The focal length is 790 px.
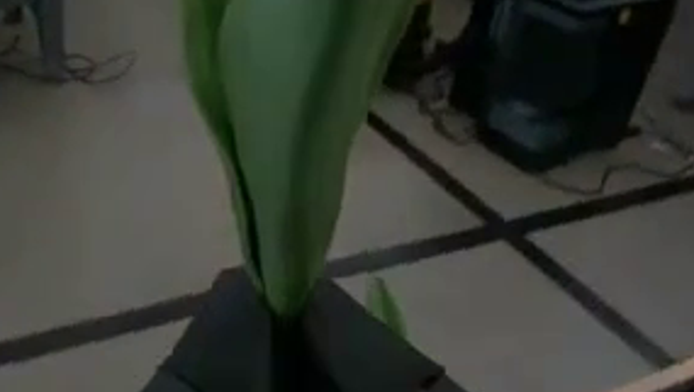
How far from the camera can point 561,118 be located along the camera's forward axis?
2.652 meters

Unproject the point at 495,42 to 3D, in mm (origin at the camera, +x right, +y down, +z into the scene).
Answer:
(474, -507, 2701)

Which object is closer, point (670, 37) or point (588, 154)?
point (588, 154)

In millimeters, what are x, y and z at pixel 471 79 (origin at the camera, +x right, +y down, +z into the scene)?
(423, -414, 2888)

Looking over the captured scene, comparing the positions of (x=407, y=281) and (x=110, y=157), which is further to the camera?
(x=110, y=157)

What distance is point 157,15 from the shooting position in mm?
3315

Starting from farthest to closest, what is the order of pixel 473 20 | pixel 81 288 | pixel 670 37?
pixel 670 37 > pixel 473 20 > pixel 81 288

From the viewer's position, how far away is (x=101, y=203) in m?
2.106

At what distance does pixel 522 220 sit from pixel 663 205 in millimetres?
508

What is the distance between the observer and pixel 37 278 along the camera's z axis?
5.947ft

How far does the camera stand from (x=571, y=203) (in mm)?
2520

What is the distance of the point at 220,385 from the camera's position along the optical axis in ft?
0.234

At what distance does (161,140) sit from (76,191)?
39.3cm

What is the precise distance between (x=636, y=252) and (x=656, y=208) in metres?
0.292

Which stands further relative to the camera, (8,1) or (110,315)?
(8,1)

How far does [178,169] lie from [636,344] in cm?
129.4

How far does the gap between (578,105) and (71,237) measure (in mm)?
1612

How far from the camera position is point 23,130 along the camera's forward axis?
235.2 centimetres

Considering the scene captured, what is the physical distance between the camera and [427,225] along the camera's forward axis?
2.307 metres

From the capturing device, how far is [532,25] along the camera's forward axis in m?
2.531

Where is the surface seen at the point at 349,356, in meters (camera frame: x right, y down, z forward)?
(0.000, 0.016, 0.080)

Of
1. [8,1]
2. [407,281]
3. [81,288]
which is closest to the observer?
[81,288]

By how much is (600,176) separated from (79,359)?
1.790m
